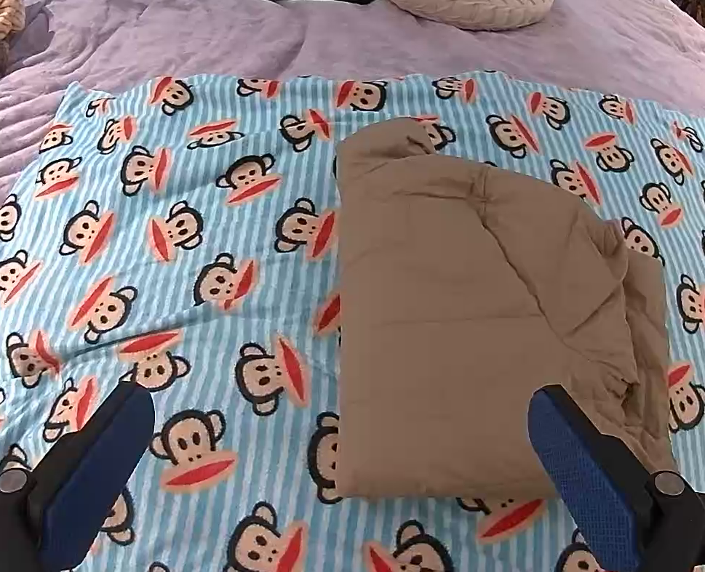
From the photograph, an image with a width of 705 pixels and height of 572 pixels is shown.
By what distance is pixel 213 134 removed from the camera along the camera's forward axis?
1.914ft

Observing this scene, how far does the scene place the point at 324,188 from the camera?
0.544 metres

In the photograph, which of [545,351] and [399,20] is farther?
[399,20]

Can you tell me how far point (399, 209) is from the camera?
40.1 cm

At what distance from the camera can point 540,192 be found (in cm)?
38.0

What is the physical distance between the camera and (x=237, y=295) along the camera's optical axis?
1.534ft

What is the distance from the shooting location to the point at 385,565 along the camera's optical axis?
0.325 meters

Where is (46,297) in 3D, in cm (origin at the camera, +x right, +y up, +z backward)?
(-35.8, -1.9, -43.7)

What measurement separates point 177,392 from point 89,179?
330 millimetres

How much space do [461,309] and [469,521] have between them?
0.191 metres

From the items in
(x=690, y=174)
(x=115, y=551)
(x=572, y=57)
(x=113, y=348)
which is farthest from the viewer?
(x=572, y=57)

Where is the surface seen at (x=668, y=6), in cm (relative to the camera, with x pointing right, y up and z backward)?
(93.8, 79.1, -87.2)

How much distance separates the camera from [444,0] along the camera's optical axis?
0.697 metres

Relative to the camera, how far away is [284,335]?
17.54 inches

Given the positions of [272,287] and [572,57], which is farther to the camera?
[572,57]

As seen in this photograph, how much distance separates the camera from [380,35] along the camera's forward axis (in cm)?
72.7

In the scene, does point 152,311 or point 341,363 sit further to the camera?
point 152,311

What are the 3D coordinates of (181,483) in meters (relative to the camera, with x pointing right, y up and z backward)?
(-0.155, -0.184, -0.363)

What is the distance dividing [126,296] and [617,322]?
49.8cm

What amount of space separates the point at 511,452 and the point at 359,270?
0.199 meters

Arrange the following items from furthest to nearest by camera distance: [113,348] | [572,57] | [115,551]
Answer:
[572,57] → [113,348] → [115,551]

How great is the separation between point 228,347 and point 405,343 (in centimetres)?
19.4

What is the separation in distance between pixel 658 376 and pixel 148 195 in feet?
1.984
